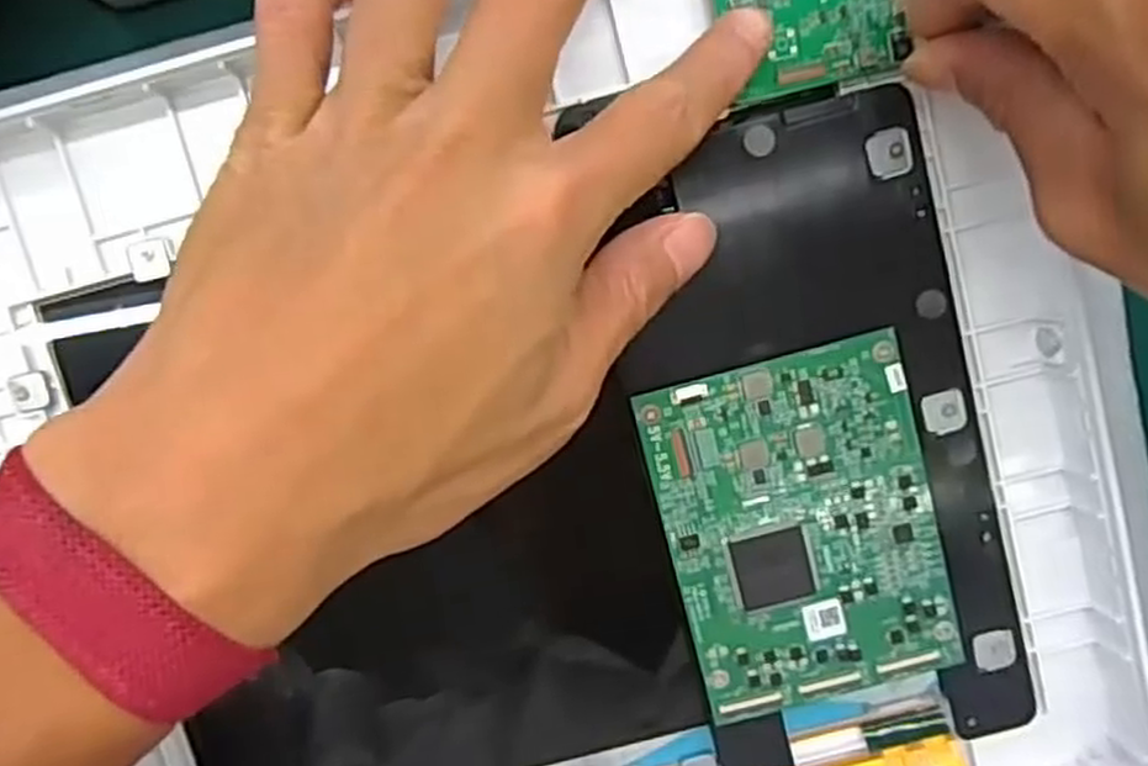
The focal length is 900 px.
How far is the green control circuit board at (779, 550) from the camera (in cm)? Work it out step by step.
Endpoints: (764, 361), (847, 692)
Real size ≈ 9.2 cm
Size in pixels = sqrt((847 - 764)^2 + (692 - 361)^2) = 341 px
Distance from the camera = focal length * real size / size in pixels = 900 * 9.2 / 341 = 24.3 cm
